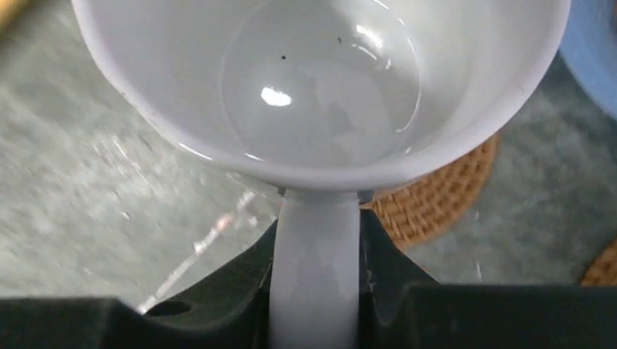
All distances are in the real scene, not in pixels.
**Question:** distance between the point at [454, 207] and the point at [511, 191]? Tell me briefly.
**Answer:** I get 1.1 in.

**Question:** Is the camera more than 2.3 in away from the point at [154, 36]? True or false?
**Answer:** True.

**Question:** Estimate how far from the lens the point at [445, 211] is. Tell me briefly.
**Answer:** The camera is 7.7 in from the point at [445, 211].

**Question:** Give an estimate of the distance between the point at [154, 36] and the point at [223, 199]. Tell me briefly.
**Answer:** I'd say 4.2 in.

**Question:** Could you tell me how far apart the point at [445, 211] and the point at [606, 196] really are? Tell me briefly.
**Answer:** They're about 2.8 in apart.

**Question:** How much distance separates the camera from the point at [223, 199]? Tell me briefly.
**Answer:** Somewhere near 8.0 in.

